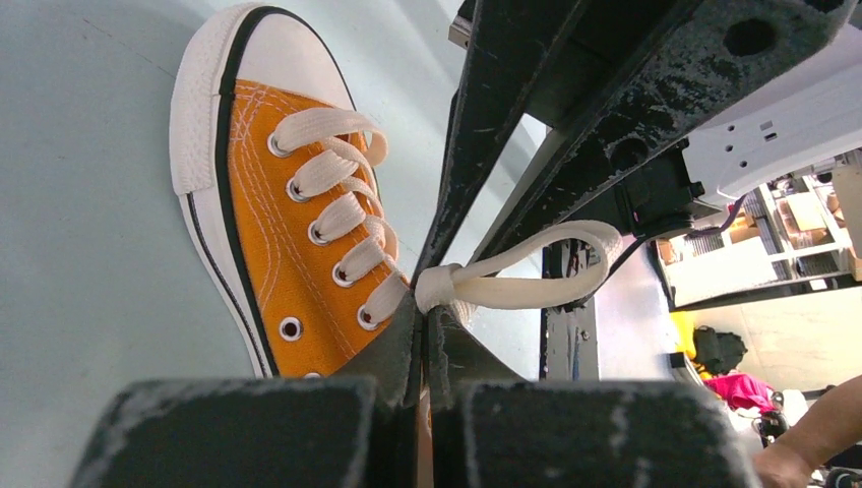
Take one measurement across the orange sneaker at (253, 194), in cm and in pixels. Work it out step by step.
True span ≈ 7.1 cm
Edges: (181, 205), (375, 178)
Apparent span = √((375 − 181)² + (205 − 178)²) = 196 px
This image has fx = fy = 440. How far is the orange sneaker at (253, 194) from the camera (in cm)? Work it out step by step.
Depth = focal length × true span ÷ apparent span = 440 × 7.1 ÷ 196 = 15.9 cm
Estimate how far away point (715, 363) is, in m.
4.060
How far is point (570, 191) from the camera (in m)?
0.115
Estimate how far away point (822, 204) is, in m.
3.658
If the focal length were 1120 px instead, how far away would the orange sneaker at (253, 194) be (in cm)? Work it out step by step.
Depth = focal length × true span ÷ apparent span = 1120 × 7.1 ÷ 196 = 40.6 cm
